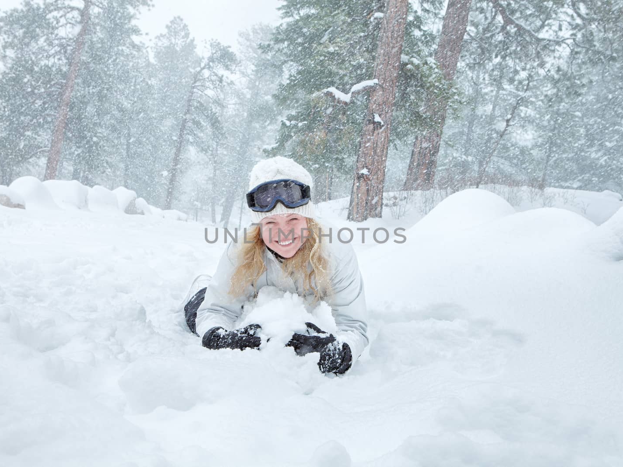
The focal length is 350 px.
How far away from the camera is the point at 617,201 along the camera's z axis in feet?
33.9

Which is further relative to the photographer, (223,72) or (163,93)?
(163,93)

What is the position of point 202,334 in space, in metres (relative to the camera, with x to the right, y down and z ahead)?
(-0.70, 0.65, 2.20)

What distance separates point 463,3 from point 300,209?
9.59 m

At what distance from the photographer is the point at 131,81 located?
20231mm

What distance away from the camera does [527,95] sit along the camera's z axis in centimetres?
1191

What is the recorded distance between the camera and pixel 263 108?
59.8 ft

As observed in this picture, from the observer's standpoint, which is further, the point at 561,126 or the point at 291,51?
the point at 561,126

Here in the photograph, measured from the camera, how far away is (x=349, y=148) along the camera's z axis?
953cm

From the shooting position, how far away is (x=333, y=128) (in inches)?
352

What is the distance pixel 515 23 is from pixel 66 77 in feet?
56.6

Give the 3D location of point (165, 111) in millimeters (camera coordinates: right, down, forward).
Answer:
(-10155, -8451, 23930)

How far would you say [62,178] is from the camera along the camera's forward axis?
26.4 metres

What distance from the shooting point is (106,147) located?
1793 centimetres

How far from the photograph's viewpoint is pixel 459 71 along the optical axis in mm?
11168

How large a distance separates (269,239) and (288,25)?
1131 cm

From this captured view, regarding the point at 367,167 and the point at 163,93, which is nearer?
the point at 367,167

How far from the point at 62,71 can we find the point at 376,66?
15.2 meters

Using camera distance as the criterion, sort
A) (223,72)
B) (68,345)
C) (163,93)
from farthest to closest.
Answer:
(163,93) → (223,72) → (68,345)

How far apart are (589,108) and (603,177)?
4978mm

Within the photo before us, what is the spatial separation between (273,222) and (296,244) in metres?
0.21

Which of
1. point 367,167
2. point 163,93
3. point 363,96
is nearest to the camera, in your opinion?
point 367,167

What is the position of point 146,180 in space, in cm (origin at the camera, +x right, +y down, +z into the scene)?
(-1201, -384, 2498)
